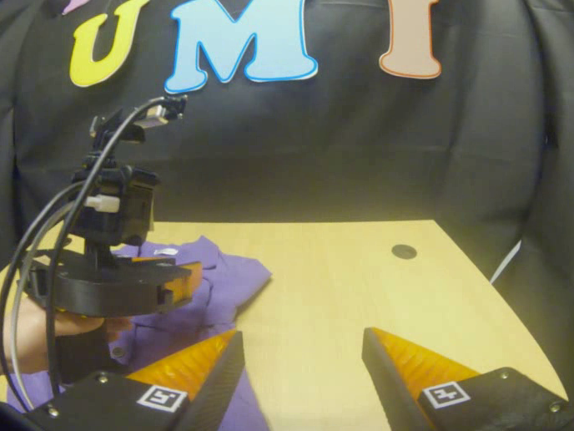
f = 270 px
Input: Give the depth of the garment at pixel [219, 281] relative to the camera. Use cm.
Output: 38.4 cm
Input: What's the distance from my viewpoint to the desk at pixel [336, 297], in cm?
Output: 37.5 cm
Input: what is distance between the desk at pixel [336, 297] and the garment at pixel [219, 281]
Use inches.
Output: 7.0 in
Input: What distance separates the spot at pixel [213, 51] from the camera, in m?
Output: 0.461 m
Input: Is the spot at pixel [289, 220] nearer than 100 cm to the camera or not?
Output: yep
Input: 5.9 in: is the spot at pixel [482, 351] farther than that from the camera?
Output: yep
